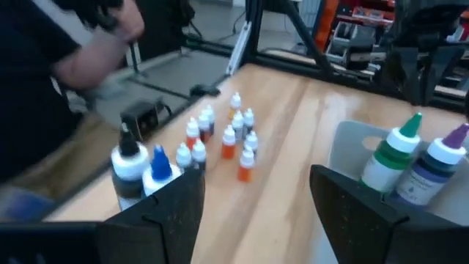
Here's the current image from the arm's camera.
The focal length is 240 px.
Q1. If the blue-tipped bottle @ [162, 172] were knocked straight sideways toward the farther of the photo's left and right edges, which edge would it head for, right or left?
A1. right

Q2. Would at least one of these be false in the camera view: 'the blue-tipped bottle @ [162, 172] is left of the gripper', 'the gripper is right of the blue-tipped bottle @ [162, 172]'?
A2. no

